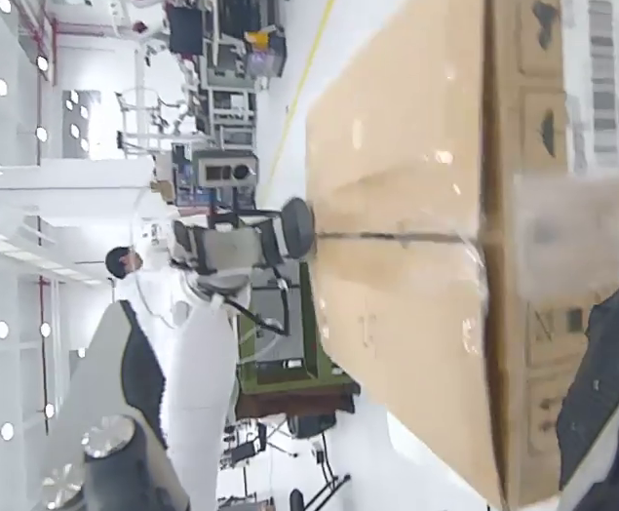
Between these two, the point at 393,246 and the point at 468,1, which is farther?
the point at 393,246

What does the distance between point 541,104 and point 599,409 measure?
0.430 ft

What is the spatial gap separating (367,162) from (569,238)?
0.501 ft

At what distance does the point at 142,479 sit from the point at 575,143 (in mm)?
180

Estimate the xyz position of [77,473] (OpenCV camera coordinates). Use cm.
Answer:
(-4.0, 3.7, 8.3)

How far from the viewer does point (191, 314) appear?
558 millimetres

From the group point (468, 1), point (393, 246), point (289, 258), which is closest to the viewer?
point (468, 1)

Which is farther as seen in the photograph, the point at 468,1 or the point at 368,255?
the point at 368,255

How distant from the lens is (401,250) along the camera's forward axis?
0.255 metres

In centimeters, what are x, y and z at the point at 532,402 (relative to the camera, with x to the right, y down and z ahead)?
(8.9, 6.0, 17.6)

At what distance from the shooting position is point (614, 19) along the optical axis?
17.1cm

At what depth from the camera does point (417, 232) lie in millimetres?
233

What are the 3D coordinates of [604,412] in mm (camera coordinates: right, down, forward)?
(51, 28, 73)

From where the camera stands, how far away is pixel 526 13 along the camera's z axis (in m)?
0.165

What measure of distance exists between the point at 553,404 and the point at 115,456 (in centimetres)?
16.7

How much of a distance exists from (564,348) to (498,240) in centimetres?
5.5

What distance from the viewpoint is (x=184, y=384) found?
0.546 metres

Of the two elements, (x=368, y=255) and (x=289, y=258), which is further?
(x=289, y=258)

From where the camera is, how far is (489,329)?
0.181m

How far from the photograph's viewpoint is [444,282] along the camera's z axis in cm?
20.7

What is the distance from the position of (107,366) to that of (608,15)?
8.29 inches

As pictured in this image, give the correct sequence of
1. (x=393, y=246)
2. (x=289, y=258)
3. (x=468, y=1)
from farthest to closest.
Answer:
(x=289, y=258), (x=393, y=246), (x=468, y=1)

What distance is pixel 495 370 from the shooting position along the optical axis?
181 mm
